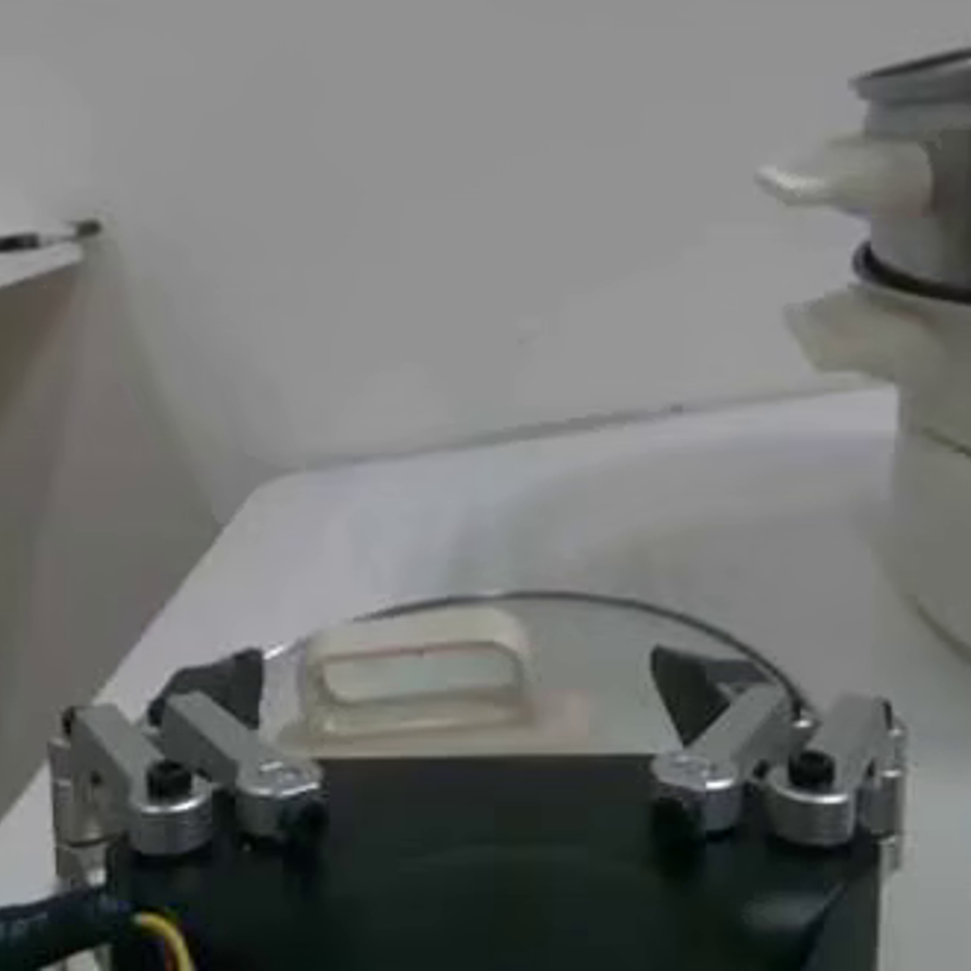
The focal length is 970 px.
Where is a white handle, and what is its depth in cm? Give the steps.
Pixel: (860, 175)
Opposite edges: (757, 178), (931, 178)
Apparent size = 931 - 757 = 174 px
Real size ≈ 6.1 cm
Depth = focal length × real size / apparent size = 970 × 6.1 / 174 = 34.0 cm
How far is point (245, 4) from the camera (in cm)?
66.6
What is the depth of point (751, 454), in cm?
61.2
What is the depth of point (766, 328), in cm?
68.4
